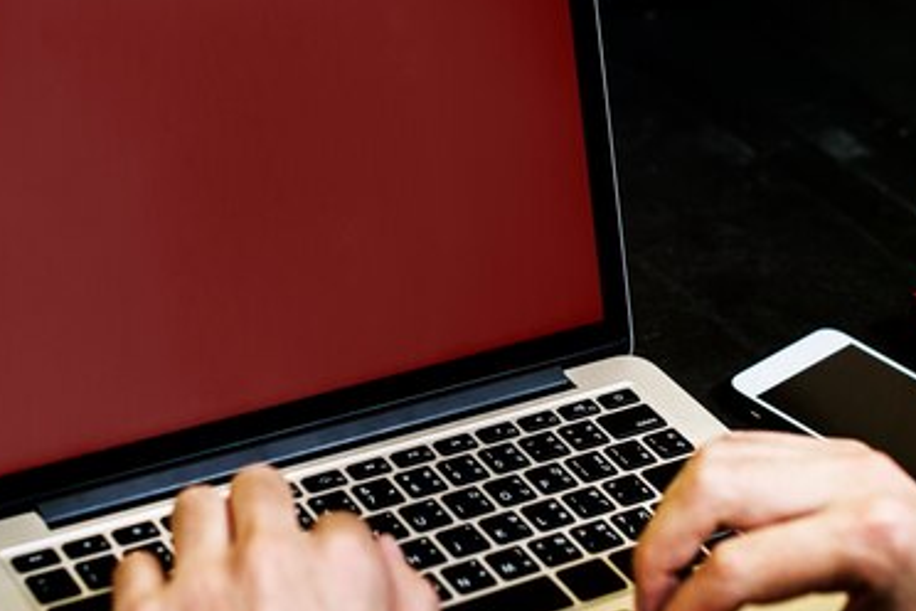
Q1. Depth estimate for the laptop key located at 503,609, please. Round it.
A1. roughly 32 inches

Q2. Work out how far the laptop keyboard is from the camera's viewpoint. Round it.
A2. roughly 33 inches

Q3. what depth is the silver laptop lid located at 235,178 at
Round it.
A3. roughly 34 inches

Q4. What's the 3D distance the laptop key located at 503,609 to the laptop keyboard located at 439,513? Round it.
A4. roughly 2 inches

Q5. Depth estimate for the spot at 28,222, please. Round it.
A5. roughly 33 inches

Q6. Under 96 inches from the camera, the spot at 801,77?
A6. yes

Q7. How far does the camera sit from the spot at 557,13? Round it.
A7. roughly 36 inches

